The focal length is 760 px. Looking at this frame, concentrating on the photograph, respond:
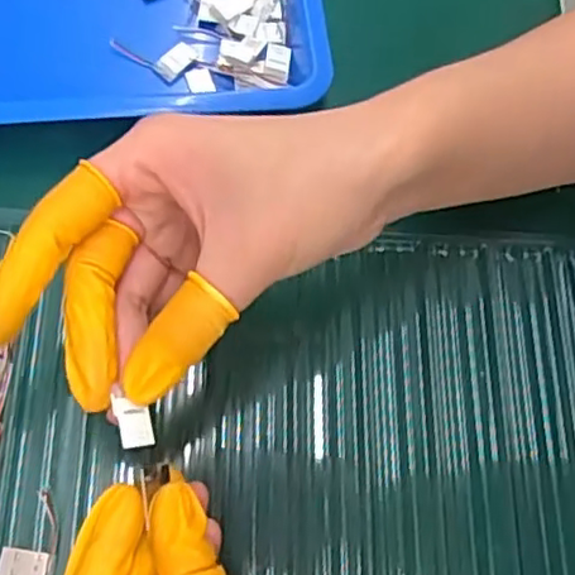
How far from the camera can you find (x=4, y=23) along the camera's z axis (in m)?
0.357

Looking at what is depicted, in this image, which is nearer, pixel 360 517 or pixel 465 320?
pixel 360 517

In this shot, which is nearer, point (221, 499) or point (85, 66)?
point (221, 499)

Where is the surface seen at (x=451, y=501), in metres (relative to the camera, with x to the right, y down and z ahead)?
(0.065, 0.085, 0.315)

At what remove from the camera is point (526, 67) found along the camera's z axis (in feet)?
0.954

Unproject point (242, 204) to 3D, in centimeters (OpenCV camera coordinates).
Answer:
(-1.4, -2.6, 23.4)

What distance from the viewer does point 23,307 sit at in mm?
228

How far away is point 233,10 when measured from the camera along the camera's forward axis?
36.6cm

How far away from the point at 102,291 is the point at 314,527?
13.0 cm

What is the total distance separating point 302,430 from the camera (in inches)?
12.54

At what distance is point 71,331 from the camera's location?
0.766ft

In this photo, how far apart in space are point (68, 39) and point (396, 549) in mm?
270

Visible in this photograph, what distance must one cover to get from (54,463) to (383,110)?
0.181 m

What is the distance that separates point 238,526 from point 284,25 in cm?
23.3

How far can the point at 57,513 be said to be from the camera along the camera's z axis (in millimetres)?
288

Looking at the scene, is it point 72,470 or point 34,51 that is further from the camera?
point 34,51

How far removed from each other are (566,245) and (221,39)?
0.609 ft

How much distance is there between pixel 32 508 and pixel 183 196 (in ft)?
0.454

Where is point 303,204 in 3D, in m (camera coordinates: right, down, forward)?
(0.005, -0.026, 0.233)

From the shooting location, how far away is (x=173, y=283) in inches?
10.76

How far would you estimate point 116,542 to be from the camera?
0.214 meters
